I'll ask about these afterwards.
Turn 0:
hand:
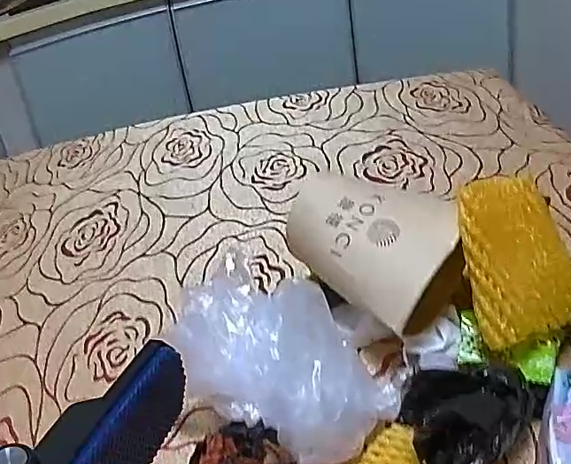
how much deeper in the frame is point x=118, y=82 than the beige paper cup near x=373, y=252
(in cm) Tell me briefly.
Roughly 82.6 centimeters farther from the camera.
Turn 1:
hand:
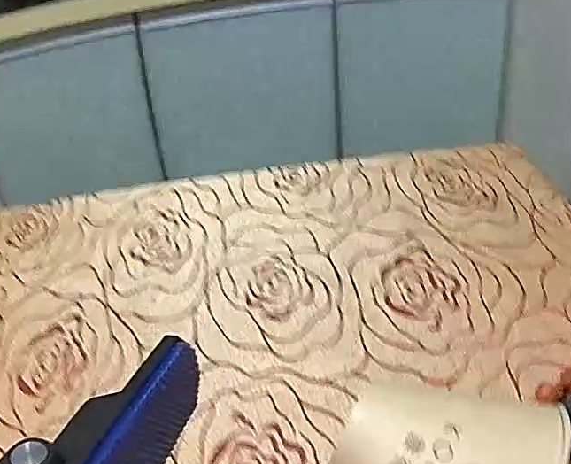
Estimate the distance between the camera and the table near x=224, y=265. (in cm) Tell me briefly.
Roughly 41.0 centimeters from the viewpoint.
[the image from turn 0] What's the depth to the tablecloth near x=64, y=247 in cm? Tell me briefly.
Around 43.4 centimeters.
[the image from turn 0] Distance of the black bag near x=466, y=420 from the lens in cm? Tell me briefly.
About 17.4 centimeters.
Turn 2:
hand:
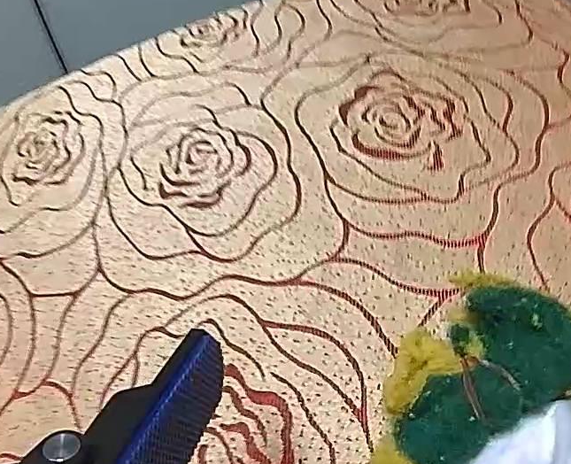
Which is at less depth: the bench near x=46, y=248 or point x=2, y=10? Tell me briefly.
The bench near x=46, y=248 is closest.
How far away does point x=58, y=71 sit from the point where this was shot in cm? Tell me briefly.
Maybe 85.7 centimeters.
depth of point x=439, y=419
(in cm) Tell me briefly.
Roughly 13.2 centimeters from the viewpoint.
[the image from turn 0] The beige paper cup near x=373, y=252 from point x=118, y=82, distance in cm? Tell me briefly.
Close to 96.8 centimeters.
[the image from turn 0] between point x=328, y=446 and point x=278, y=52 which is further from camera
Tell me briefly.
Point x=278, y=52.
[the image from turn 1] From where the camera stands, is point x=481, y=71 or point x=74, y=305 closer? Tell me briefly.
Point x=74, y=305, it seems.
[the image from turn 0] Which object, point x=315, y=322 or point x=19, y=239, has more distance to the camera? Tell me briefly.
My answer is point x=19, y=239.
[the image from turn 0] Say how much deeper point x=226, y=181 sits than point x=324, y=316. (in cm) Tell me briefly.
22.7 centimeters.
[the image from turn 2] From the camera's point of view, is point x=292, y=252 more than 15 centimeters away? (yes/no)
yes
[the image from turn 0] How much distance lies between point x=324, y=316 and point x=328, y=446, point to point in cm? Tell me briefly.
About 5.8 centimeters, straight-line.
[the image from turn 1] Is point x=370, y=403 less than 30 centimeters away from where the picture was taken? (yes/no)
yes
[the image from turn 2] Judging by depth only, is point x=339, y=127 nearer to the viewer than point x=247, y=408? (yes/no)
no
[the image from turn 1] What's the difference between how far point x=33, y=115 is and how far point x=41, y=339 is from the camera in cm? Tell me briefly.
Point x=33, y=115 sits 58.8 centimeters further back.
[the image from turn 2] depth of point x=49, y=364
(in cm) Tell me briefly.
Around 20.6 centimeters.
